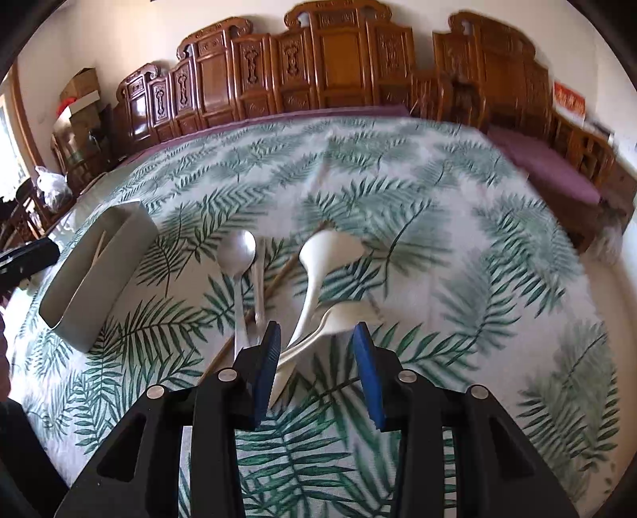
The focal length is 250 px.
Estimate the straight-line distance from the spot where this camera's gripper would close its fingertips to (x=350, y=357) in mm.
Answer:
41

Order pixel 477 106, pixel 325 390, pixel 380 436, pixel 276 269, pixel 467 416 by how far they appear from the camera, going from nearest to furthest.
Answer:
pixel 467 416, pixel 380 436, pixel 325 390, pixel 276 269, pixel 477 106

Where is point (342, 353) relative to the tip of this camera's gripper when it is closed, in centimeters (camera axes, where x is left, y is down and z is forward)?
(-1.6, 2.0, 3.0)

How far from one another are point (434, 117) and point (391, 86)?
0.484m

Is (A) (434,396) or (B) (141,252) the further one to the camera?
(B) (141,252)

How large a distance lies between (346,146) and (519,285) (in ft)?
1.099

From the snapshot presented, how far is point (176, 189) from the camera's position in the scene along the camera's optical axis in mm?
372

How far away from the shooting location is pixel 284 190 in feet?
0.989

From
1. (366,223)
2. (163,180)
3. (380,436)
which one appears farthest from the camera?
(163,180)

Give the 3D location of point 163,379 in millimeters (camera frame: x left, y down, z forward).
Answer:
(123, 88, 154)

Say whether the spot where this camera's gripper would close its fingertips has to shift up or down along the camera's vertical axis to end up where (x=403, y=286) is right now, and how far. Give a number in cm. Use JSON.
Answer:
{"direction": "up", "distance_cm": 2.2}

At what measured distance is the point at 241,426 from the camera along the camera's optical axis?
0.206 ft

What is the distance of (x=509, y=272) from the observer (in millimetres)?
179

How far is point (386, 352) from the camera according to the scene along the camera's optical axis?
94mm

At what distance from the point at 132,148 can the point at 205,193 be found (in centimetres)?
173.5

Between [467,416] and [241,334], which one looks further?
[241,334]

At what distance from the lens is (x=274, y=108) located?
3.394 feet

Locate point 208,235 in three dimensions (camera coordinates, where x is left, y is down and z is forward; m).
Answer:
(0.127, -0.038, 0.263)

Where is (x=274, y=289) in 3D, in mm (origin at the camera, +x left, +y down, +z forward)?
(36, 17, 201)

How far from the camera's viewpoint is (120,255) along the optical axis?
0.717 feet

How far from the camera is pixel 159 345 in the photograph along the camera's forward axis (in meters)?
0.174

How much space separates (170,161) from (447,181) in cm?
61.5

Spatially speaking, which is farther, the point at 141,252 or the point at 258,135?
the point at 258,135

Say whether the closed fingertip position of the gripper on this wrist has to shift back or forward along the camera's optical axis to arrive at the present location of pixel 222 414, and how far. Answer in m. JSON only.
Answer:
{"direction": "back", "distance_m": 0.072}

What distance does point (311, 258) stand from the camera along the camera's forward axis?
0.623 feet

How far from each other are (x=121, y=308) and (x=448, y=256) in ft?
1.124

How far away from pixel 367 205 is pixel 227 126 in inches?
44.49
